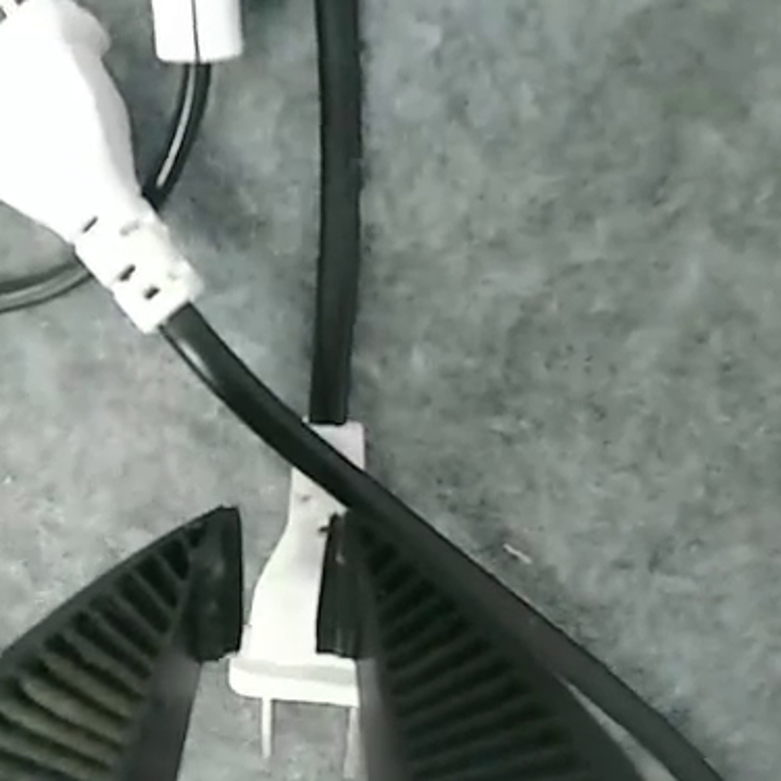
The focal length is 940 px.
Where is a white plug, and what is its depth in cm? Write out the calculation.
Pixel: (32, 111)
Edges: (2, 199), (109, 76)
Span in pixels = √((109 - 2)² + (199 - 76)²) = 163 px
Physical span ≈ 1.9 cm
Depth = focal length · physical span / span in pixels = 940 · 1.9 / 163 = 11.0 cm
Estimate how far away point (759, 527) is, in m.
0.134
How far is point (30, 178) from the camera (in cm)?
11.1
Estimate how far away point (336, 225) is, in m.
0.123
